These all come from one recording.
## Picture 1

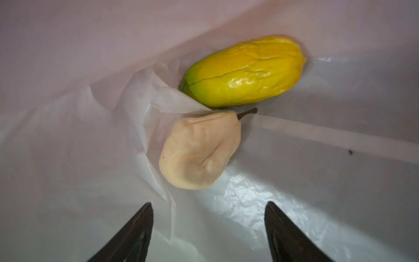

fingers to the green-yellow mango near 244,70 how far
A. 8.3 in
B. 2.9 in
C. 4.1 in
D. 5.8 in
C
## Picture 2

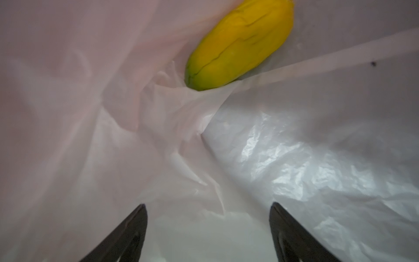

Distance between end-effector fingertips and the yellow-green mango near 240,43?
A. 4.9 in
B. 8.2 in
A
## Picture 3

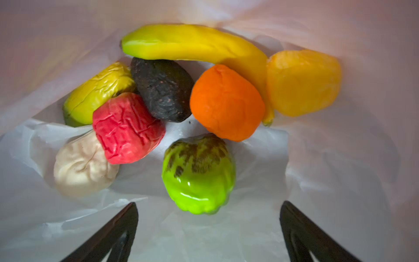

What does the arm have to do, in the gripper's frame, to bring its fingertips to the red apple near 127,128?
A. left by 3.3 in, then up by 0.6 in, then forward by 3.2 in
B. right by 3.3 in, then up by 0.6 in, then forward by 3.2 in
A
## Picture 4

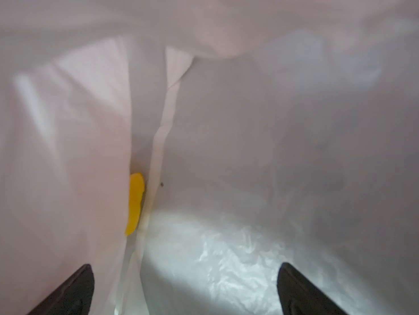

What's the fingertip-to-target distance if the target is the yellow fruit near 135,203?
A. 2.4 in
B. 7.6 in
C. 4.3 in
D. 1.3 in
C
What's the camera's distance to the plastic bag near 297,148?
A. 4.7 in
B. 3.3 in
A
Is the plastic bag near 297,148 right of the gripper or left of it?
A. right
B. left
A
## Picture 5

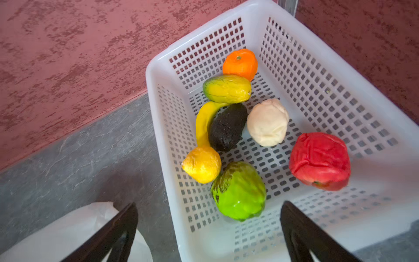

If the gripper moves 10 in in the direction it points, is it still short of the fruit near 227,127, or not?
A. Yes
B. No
B
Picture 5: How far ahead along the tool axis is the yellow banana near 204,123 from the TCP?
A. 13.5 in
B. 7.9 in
B
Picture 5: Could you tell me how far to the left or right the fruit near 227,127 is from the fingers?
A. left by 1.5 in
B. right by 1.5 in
B
